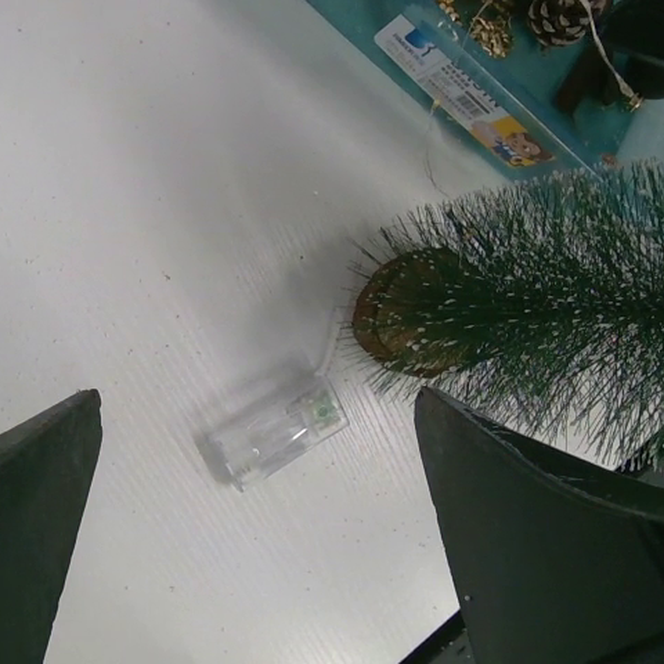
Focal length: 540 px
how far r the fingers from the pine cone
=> Approximately 37.0 centimetres.
